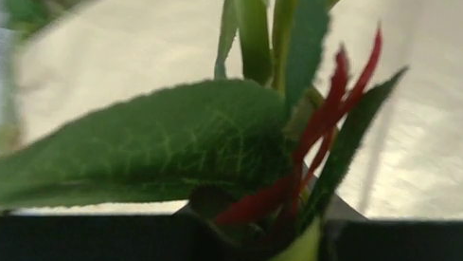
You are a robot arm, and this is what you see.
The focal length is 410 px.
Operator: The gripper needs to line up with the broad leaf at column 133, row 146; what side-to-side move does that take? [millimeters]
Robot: 26 mm left
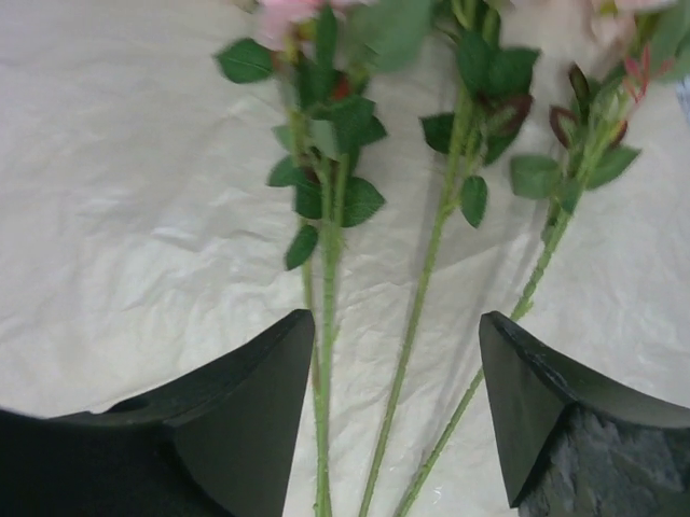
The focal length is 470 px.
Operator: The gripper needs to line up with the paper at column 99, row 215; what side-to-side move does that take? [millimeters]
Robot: 203 mm left
